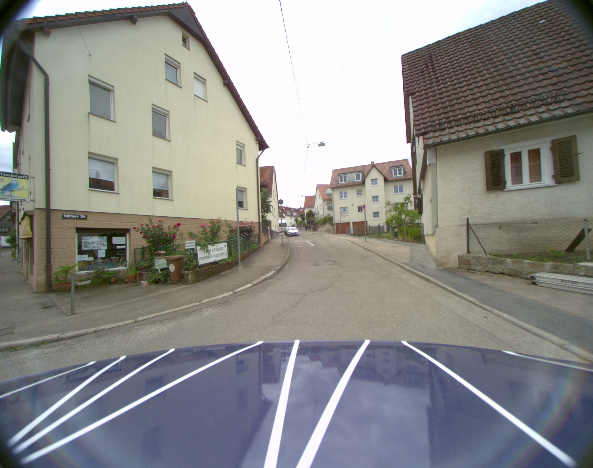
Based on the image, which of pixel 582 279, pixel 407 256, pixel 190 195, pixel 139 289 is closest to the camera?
pixel 582 279

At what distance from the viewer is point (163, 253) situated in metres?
7.92

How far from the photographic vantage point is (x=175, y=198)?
10403 millimetres

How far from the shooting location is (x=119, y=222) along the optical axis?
8655 millimetres

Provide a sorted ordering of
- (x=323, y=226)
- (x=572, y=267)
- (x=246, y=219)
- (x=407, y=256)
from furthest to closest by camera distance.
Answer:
(x=323, y=226) → (x=246, y=219) → (x=407, y=256) → (x=572, y=267)

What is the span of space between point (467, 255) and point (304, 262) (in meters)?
6.29

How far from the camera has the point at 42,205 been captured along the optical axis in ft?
22.9

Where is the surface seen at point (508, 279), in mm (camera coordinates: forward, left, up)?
(4993, -5066, -1030)

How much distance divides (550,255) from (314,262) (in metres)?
7.20

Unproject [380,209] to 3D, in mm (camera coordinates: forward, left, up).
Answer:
(32890, -13055, 4282)

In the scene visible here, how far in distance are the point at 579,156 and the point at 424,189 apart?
5.38 m

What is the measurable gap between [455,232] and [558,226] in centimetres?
208

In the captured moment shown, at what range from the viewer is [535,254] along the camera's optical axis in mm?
5274

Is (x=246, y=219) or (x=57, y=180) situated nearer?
(x=57, y=180)

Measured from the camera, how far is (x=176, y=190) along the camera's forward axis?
10503mm

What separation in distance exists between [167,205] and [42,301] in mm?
5327

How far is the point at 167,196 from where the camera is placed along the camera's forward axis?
1046 centimetres

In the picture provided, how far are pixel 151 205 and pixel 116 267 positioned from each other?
9.99ft

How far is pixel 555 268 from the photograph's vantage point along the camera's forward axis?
4468 millimetres

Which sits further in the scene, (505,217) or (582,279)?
(505,217)

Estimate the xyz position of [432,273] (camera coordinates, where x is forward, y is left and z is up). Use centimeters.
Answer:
(627, -404, -111)

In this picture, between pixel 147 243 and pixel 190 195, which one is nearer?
pixel 147 243

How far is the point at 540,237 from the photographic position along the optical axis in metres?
5.25
